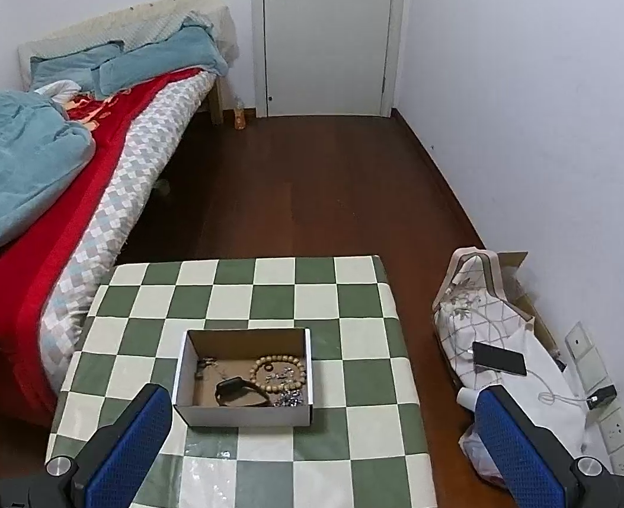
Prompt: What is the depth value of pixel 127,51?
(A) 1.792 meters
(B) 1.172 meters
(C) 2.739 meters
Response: (A) 1.792 meters

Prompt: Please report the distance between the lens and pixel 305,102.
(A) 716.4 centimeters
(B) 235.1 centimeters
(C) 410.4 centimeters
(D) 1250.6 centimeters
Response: (B) 235.1 centimeters

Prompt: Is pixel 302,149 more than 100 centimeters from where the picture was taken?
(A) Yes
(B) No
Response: (A) Yes

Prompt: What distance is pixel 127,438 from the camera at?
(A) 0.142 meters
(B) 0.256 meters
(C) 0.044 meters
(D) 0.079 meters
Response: (D) 0.079 meters

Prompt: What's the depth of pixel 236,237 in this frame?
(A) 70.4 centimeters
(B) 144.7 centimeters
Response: (B) 144.7 centimeters

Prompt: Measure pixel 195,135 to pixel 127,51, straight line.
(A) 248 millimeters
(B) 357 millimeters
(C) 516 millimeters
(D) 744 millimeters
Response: (D) 744 millimeters

